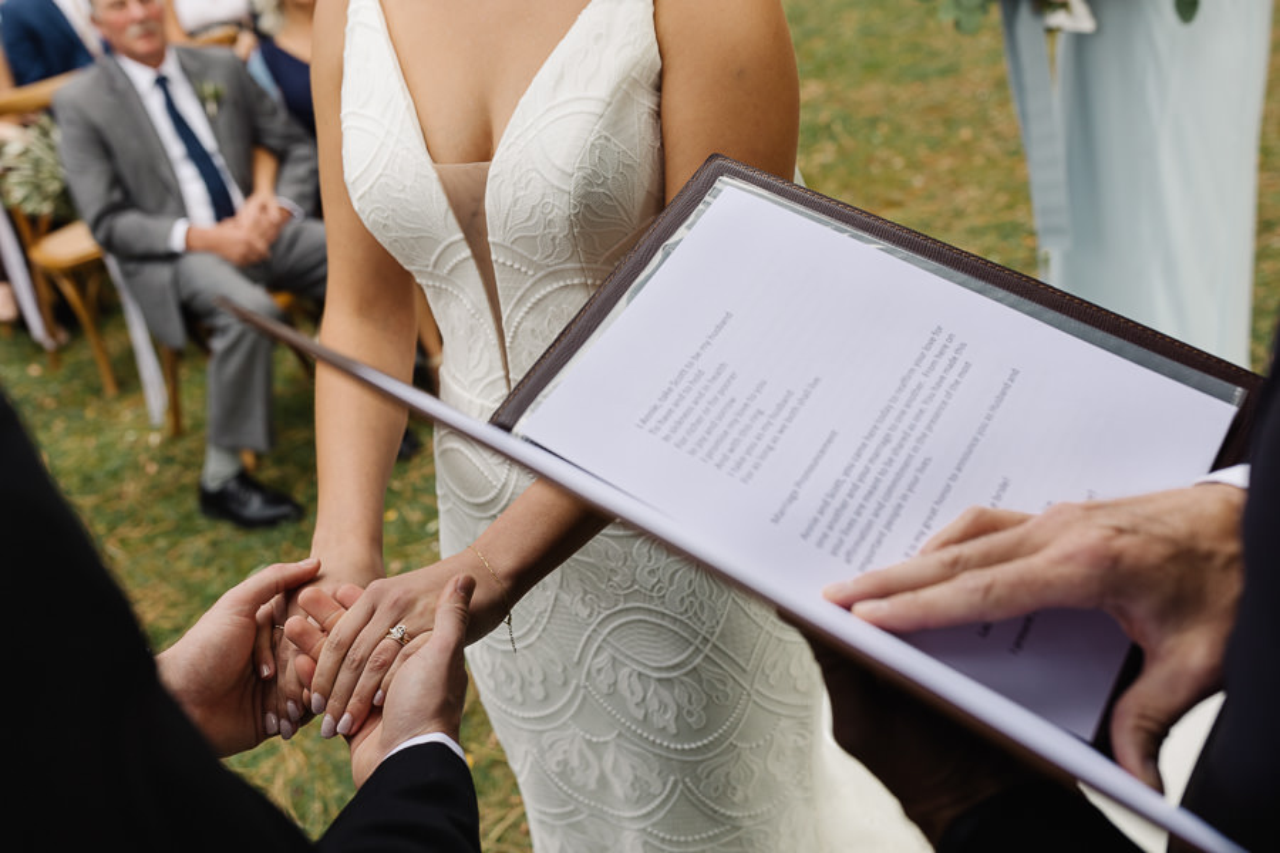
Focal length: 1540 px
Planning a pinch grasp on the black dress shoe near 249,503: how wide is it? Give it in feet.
0.3
